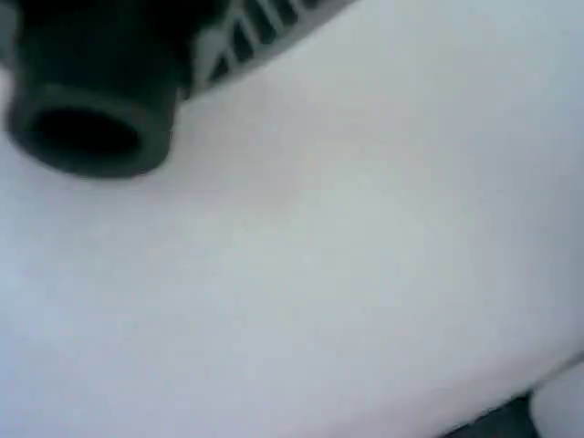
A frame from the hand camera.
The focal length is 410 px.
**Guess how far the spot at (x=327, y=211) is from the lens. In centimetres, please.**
Roughly 14.3 cm from the viewpoint.

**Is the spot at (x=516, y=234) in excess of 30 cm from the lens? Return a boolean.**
False

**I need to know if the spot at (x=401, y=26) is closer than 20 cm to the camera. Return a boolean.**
True

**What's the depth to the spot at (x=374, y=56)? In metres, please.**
I'd estimate 0.121 m.

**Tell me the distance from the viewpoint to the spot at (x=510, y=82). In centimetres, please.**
Close to 12.0 cm.

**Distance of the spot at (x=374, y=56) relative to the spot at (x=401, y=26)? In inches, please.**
~0.4 in

